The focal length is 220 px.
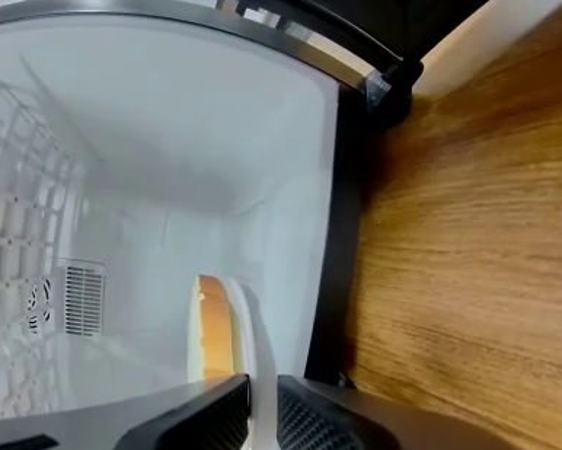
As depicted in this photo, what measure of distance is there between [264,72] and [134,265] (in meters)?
0.251

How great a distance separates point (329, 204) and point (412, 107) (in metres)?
0.093

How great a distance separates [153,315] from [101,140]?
207mm

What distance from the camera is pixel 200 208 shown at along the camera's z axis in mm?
279

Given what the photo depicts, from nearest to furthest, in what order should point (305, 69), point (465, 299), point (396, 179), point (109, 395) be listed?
point (465, 299), point (305, 69), point (396, 179), point (109, 395)

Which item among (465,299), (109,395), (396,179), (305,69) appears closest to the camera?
(465,299)

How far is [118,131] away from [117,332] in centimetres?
23.4

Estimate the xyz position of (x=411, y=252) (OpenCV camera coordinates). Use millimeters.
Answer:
(72, 13, 112)

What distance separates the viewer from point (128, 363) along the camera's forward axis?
0.212 m

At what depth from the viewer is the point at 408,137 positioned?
0.129 meters

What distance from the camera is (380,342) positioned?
0.110 metres

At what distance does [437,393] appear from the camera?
72 mm

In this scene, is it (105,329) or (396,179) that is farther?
(105,329)

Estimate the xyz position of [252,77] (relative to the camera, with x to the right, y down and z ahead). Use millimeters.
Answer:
(-14, -80, 113)

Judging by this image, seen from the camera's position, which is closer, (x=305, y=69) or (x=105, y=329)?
(x=305, y=69)

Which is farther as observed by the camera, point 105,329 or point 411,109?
point 105,329

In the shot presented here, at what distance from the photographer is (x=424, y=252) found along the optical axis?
4.14 inches

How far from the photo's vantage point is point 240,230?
0.702 feet

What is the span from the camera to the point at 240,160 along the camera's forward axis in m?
0.198

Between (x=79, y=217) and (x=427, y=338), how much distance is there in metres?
0.352

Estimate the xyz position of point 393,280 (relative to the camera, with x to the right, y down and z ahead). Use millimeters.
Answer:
(65, 30, 117)

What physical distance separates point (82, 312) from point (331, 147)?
1.050 feet

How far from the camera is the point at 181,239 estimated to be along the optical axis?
26.7 centimetres
